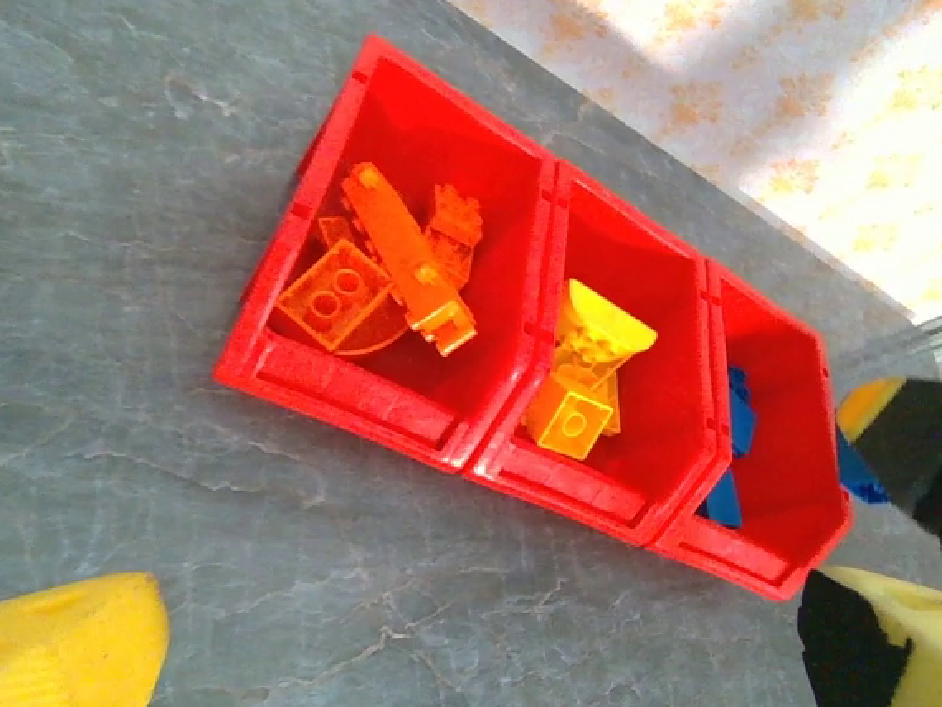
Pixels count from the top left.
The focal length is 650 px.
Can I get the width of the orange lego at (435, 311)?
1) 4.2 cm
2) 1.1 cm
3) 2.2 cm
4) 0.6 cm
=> 3
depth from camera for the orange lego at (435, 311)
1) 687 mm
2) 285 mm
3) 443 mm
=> 2
